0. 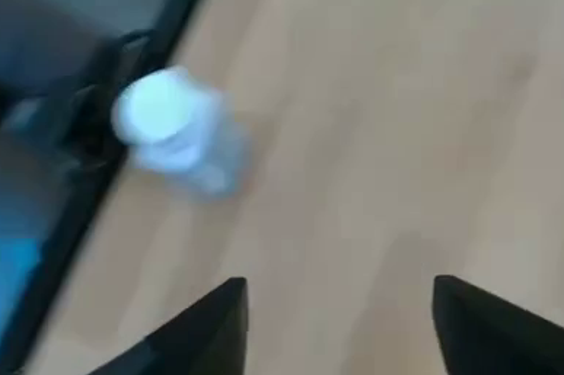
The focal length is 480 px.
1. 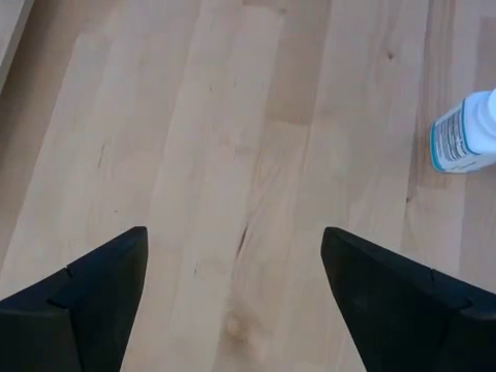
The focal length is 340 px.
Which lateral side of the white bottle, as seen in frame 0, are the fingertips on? right
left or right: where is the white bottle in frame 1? right
